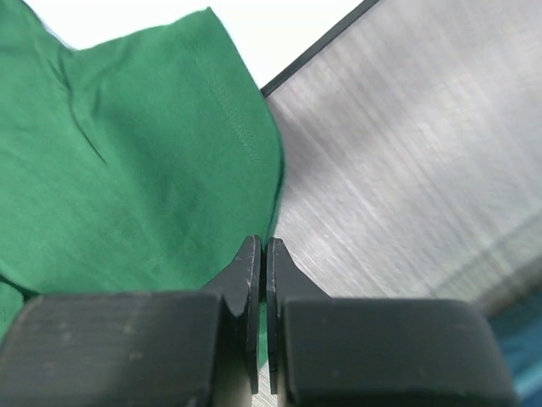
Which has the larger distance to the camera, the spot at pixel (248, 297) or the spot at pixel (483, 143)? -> the spot at pixel (483, 143)
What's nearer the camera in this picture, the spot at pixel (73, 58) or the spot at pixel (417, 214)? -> the spot at pixel (73, 58)
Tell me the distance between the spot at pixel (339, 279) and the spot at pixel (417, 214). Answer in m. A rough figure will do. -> 0.07 metres
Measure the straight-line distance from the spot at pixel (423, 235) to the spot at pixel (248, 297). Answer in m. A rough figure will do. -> 0.19 metres
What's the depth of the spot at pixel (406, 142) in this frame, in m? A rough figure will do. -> 0.22 metres
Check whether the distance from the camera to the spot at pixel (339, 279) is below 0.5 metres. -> yes
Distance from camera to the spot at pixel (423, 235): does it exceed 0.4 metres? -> no
